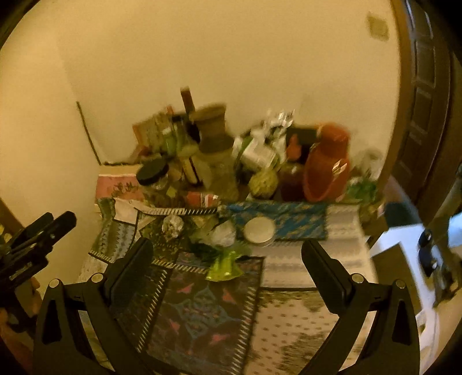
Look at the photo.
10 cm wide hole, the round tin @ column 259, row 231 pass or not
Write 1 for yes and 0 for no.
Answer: 1
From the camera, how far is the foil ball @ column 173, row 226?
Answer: Close to 40.0 cm.
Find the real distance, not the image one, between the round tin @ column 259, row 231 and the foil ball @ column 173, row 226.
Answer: They're about 19.8 cm apart.
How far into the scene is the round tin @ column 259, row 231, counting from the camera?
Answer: Its depth is about 37.2 cm.
